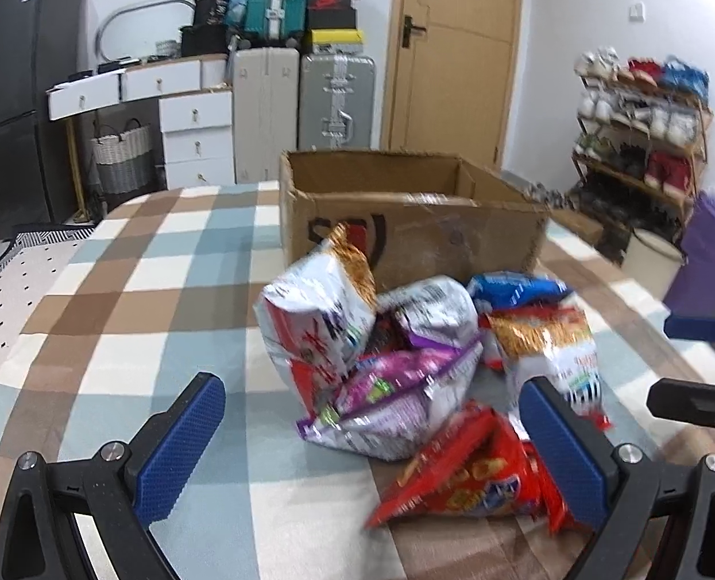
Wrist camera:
The difference in camera distance, the checked cloth seen at (x=151, y=283) minus the blue bag seen at (x=513, y=288), is 12.1 cm.
The difference in camera distance, the shoe rack seen at (x=645, y=128) minus the purple bag seen at (x=387, y=403), is 90.4 cm.
The difference in camera distance, the open cardboard box seen at (x=416, y=228) minus the red chip bag seen at (x=473, y=478), is 10.9 cm.
The difference in camera distance, the wooden door seen at (x=456, y=30) minus the silver-and-red bag seen at (x=318, y=323), is 191.0 cm.
